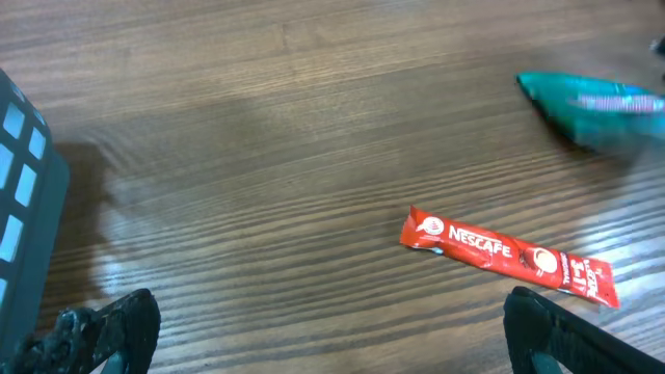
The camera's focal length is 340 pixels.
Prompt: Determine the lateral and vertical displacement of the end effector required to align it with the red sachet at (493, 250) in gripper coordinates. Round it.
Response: Right 12 centimetres / down 8 centimetres.

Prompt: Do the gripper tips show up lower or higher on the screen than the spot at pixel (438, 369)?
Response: Higher.

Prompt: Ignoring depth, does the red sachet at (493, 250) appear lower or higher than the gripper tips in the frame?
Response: Higher.

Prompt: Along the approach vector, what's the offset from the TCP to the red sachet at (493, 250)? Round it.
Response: Approx. 13 centimetres.

